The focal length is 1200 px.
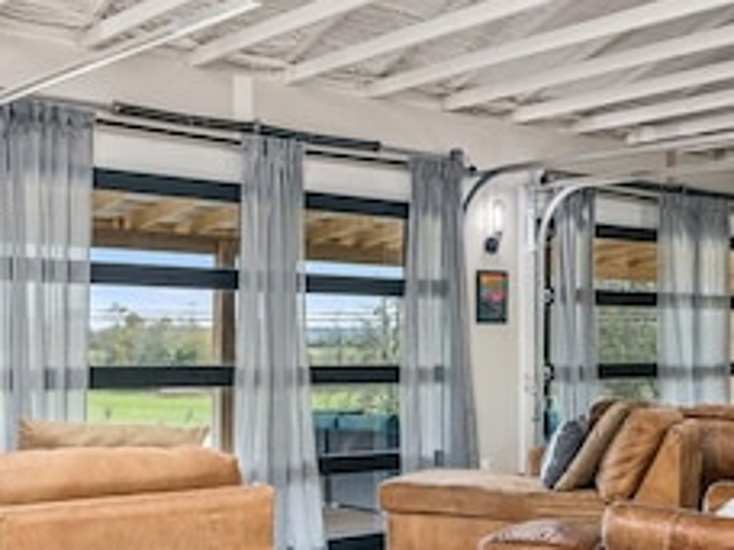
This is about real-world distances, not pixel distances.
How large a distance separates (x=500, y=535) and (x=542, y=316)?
12.4 feet

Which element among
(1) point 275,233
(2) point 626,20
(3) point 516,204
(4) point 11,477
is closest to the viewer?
(4) point 11,477

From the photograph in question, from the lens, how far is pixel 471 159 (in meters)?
8.40

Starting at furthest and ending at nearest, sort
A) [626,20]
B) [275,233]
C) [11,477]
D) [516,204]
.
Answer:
[516,204], [275,233], [626,20], [11,477]

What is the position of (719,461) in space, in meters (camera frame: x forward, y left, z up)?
(6.65, -2.00, -1.06)

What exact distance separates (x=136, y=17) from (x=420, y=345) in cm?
288

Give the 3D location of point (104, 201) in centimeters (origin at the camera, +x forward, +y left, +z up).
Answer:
(669, 144, 40)

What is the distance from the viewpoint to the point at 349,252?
7.79 m

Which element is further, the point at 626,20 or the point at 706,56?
the point at 706,56

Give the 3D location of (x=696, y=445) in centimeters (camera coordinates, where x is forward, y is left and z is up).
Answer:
(612, -172, -89)

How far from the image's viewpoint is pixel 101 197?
667cm

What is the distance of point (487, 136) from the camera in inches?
336

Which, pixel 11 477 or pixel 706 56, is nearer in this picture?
pixel 11 477

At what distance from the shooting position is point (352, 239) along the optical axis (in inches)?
308

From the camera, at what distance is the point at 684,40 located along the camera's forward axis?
20.8ft

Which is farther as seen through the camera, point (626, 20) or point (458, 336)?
point (458, 336)

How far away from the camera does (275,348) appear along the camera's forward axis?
6.96 meters

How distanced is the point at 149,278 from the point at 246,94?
1.26 m

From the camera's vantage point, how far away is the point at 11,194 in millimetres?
6120

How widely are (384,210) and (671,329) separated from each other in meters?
3.06

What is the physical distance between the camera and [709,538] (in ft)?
13.9

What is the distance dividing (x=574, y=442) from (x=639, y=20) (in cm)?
221

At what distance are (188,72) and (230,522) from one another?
411 centimetres
